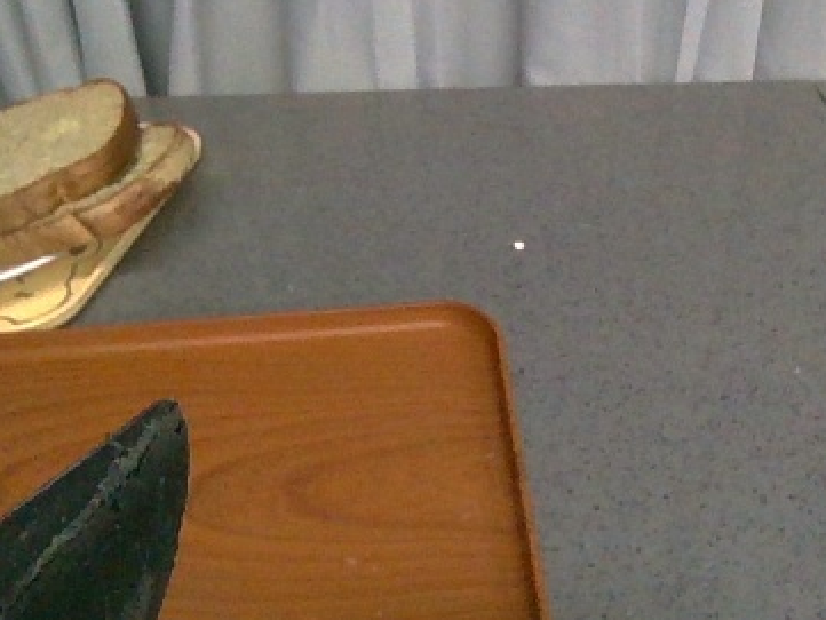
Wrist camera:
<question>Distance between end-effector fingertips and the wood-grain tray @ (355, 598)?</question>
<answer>28 cm</answer>
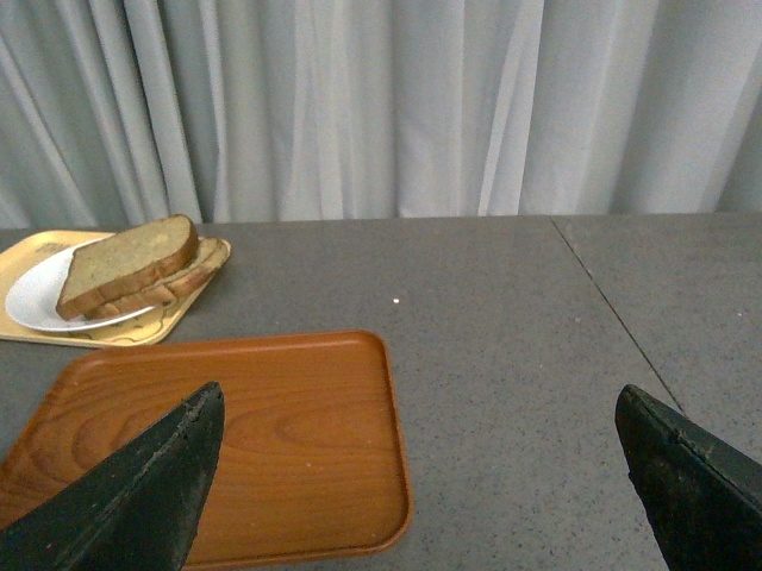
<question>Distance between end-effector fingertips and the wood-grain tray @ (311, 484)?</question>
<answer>28 cm</answer>
